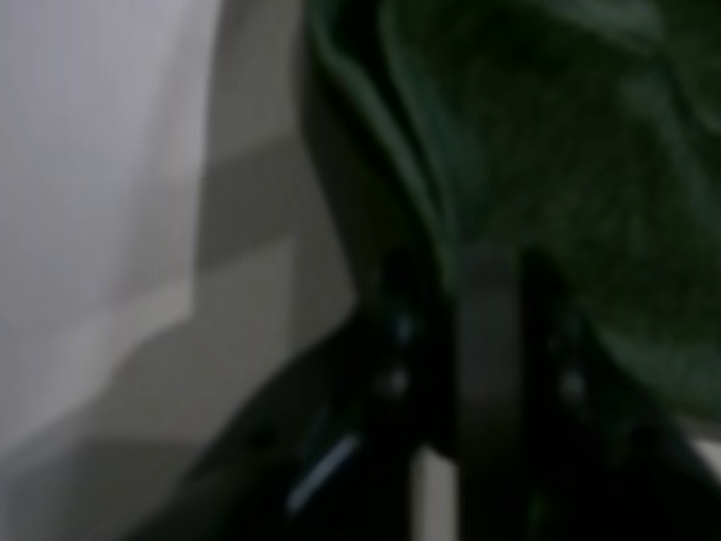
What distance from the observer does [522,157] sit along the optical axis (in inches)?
5.50

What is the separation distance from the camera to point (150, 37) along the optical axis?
122 mm

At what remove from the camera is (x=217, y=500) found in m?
0.076

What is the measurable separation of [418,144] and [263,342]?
0.037 m

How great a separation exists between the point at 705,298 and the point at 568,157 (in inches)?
1.54

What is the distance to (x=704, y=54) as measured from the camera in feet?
0.509

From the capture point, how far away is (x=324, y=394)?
0.090m

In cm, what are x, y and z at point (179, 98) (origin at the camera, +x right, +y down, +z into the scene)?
(-2.4, -2.3, 12.4)

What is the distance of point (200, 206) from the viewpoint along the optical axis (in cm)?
12.5

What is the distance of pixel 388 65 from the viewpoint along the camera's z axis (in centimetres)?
12.8

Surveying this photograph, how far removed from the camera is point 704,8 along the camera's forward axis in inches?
6.10

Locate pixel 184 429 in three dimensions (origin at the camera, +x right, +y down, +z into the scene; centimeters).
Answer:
(-2.5, 2.3, 12.5)

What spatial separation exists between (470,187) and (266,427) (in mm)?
65

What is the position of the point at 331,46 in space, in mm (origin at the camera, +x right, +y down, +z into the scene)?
(-3, -32, 128)

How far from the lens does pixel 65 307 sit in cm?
12.0
